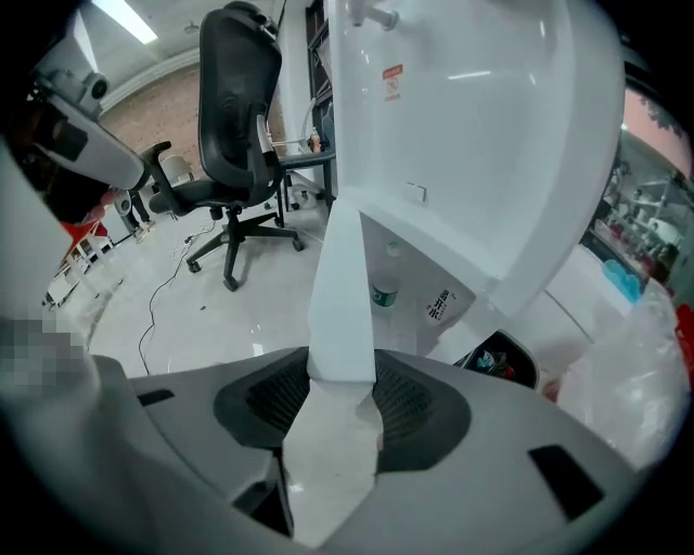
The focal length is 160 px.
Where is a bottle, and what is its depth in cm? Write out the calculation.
Position in the image: (386, 274)
Edges: (373, 273), (399, 275)
Size in the image = sqrt((399 - 373)**2 + (275 - 273)**2) = 26 px
True size ~ 6.1 cm
Depth = focal length * true size / size in the image = 160 * 6.1 / 26 = 37.5 cm
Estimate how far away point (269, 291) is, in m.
0.646
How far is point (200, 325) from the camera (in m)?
0.517
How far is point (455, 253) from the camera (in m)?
0.114
